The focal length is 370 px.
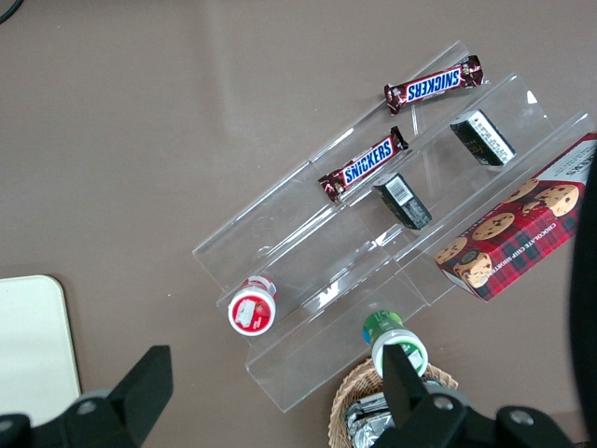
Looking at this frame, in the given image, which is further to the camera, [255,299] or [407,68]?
[407,68]

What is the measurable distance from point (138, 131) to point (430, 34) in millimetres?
465

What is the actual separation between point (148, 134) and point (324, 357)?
16.48 inches

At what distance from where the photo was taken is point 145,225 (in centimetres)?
57.9

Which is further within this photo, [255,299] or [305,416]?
[305,416]

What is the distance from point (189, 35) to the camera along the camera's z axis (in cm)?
55.4

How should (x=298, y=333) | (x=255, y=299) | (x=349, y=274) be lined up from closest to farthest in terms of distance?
(x=255, y=299)
(x=298, y=333)
(x=349, y=274)

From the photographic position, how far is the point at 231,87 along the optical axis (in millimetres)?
563

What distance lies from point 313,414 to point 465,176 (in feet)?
1.498

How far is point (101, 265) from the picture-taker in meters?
0.584

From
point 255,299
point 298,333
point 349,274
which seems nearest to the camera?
point 255,299

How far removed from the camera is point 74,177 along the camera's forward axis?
0.570 metres

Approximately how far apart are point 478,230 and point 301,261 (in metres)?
0.269

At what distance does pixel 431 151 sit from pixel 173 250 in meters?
0.431

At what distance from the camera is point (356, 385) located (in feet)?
1.956

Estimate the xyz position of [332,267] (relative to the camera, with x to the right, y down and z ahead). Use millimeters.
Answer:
(45, 73, 590)

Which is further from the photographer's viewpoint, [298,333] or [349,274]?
[349,274]

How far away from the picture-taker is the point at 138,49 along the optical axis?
0.554m

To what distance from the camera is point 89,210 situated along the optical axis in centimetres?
57.5

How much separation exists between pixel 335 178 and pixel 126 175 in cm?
32.3

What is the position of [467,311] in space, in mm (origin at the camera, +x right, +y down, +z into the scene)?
(263, 145, 598)

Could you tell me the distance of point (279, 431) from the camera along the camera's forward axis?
616 millimetres

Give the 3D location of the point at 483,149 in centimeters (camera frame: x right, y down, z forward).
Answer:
(20.6, -8.2, 42.8)
